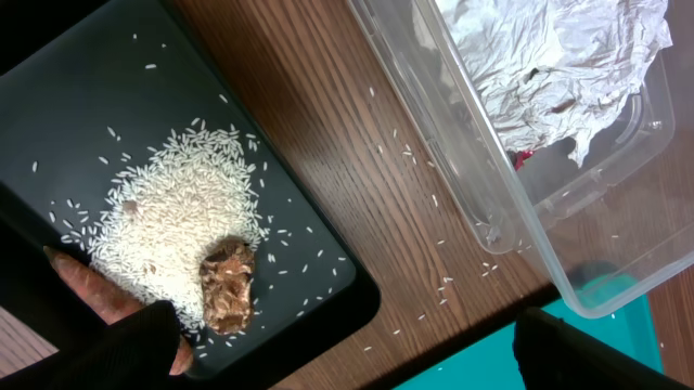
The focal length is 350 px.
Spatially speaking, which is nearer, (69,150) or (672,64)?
(69,150)

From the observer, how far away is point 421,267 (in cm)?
29.8

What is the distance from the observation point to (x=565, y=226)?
1.024 ft

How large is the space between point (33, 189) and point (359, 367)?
284 mm

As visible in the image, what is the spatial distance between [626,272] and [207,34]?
0.298 meters

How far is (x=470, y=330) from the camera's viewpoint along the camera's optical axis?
0.330 m

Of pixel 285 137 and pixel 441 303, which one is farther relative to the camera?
pixel 441 303

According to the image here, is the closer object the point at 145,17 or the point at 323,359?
the point at 145,17

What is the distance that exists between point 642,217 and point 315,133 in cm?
31.1

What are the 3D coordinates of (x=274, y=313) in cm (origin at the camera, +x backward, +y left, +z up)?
(-28.3, 5.9, -9.5)

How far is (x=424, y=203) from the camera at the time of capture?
281 mm

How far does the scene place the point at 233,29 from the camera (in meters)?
0.221

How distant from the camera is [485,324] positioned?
331 mm

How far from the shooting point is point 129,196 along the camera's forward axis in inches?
9.28

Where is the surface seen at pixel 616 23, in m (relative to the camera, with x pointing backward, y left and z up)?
(-0.217, -0.167, 0.108)

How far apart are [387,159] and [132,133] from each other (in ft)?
0.569

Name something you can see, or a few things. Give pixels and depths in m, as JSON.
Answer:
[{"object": "chunk", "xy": [229, 284], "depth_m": 0.250}, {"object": "rice", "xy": [175, 218], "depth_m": 0.244}, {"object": "tissue", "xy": [542, 54], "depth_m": 0.222}]

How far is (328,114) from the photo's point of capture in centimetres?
24.7
